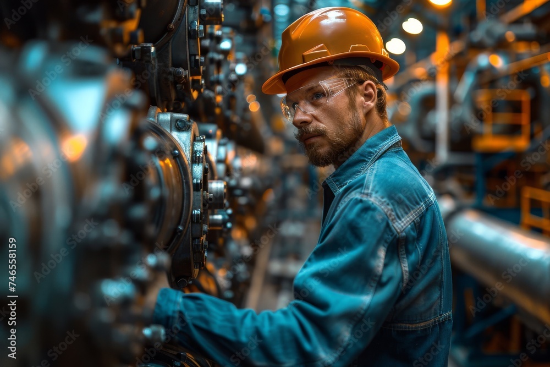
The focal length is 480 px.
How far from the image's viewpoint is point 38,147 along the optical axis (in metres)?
0.60

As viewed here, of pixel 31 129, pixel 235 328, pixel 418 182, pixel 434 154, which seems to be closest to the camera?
pixel 31 129

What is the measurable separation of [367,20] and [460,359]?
161 inches

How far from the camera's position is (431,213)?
3.85 ft

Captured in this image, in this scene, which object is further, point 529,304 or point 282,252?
point 282,252

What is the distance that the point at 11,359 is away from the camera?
0.64m

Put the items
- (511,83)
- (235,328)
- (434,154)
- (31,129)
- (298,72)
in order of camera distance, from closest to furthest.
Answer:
(31,129) < (235,328) < (298,72) < (511,83) < (434,154)

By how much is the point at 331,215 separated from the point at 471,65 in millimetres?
6059

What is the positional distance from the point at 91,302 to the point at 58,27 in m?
0.40

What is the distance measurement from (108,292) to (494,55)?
6.32 meters

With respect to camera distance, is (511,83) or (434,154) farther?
(434,154)

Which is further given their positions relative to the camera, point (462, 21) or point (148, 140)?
point (462, 21)

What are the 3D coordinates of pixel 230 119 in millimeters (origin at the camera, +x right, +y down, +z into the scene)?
(-245, -353, 2684)

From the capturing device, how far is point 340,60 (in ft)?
4.41

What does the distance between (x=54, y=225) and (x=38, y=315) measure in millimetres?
118

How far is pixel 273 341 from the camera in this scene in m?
0.96

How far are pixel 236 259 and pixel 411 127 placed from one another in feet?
20.9

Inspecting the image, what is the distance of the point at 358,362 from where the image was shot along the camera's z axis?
122 cm

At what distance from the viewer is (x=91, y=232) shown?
615 mm

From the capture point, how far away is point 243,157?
10.8ft

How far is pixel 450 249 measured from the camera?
4.49 metres

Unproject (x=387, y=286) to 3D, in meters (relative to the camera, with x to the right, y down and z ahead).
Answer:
(0.23, 0.21, 0.98)

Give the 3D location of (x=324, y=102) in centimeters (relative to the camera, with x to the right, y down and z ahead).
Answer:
(14, -22, 132)
